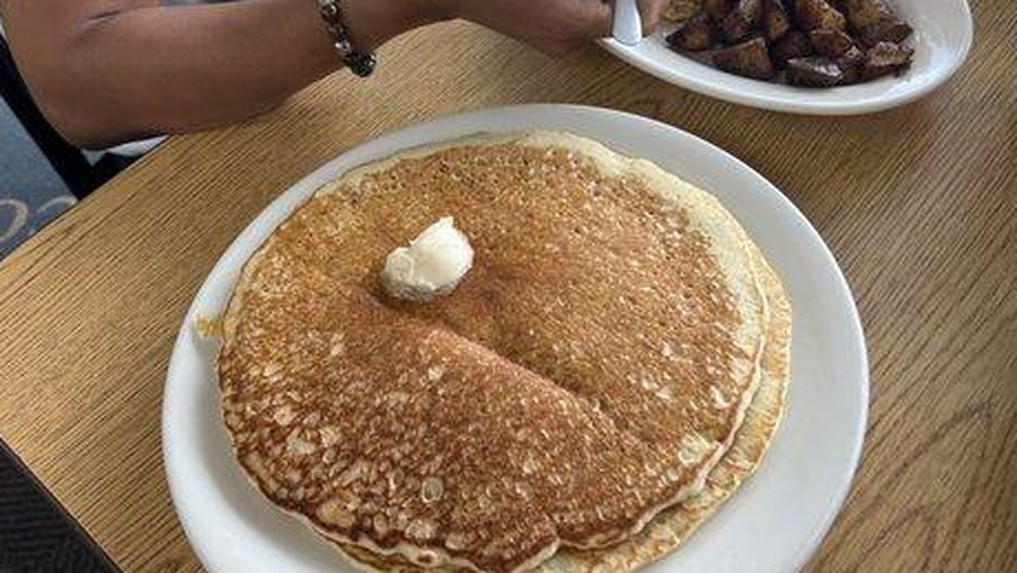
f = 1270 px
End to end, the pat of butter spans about 4.1 centimeters.
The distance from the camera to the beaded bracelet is 64.6 centimeters.
